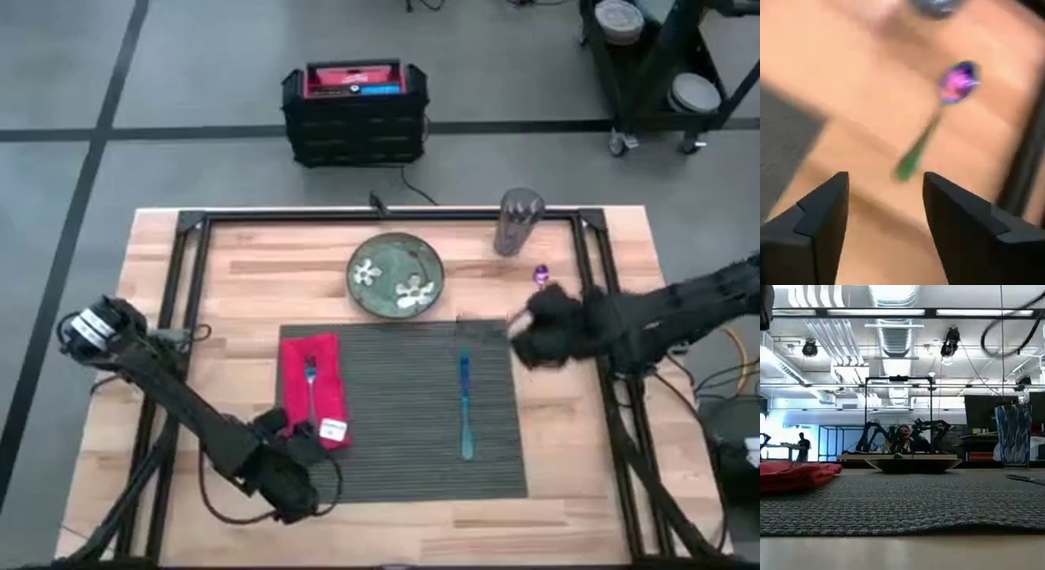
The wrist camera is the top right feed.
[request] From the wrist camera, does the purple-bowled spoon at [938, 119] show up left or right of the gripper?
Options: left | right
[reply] right
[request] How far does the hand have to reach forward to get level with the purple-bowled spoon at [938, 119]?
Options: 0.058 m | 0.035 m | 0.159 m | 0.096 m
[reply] 0.159 m
